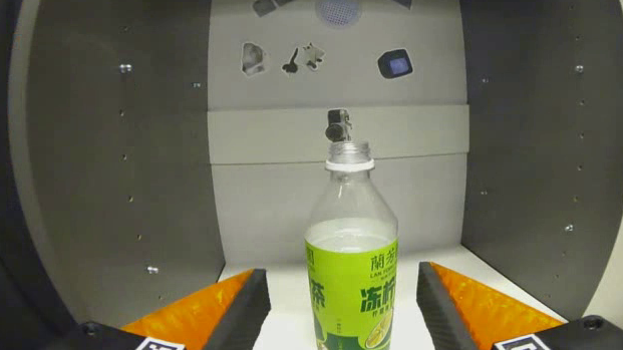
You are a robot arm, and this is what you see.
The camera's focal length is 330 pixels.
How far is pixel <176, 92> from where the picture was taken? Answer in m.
0.289 meters
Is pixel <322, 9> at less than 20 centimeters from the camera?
no
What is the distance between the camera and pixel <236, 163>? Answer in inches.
16.1 inches
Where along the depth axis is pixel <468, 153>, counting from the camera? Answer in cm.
41.1 centimeters
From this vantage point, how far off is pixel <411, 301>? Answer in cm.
32.9 centimeters
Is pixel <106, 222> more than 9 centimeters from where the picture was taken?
yes
